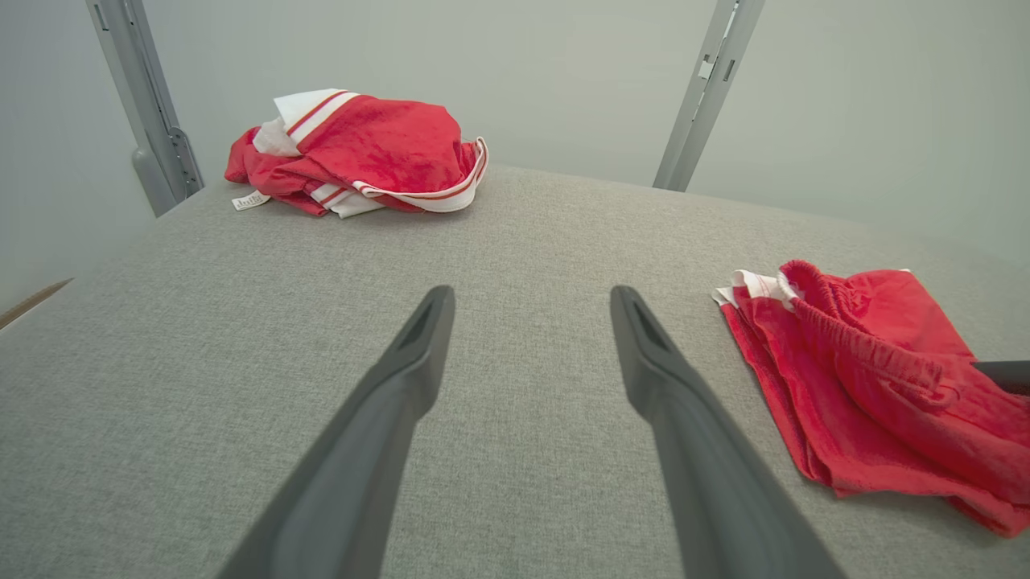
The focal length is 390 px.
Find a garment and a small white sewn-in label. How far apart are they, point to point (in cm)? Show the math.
Garment: at (356, 153), depth ≈ 32.6 cm
Small white sewn-in label: at (248, 202), depth ≈ 34.8 cm
Gap in the image plane ≈ 11.3 cm
Depth gap = 34.8 − 32.6 = 2.2 cm
Total distance = √(gap in the image plane² + depth gap²) = √(11.3² + 2.2²) = 11.5 cm
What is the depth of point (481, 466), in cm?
19.4
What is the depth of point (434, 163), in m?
0.321
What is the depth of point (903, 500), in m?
0.204
